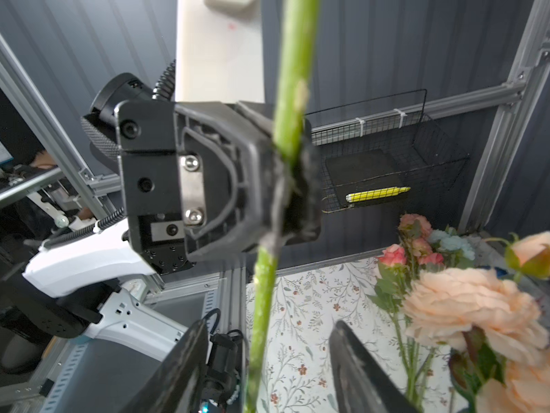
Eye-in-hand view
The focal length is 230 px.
Of the surface at 538,211 and the surface at 379,44, nearest the camera position is the surface at 379,44.
Of the surface at 105,224 and the surface at 41,152, nearest the camera position is the surface at 105,224.
Of the surface at 366,77 and the surface at 448,316, nearest the camera position is the surface at 448,316.
